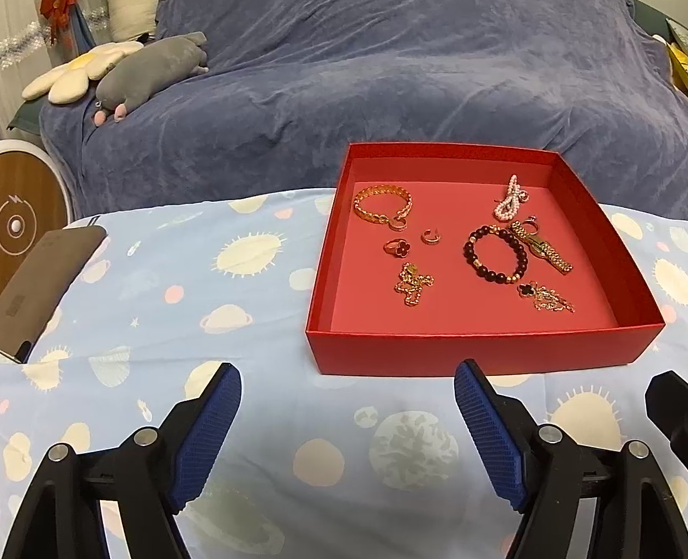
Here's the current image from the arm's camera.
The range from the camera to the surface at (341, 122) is 0.690 metres.
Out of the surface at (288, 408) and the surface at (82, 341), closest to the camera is the surface at (288, 408).
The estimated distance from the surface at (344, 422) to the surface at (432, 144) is 0.283 metres.
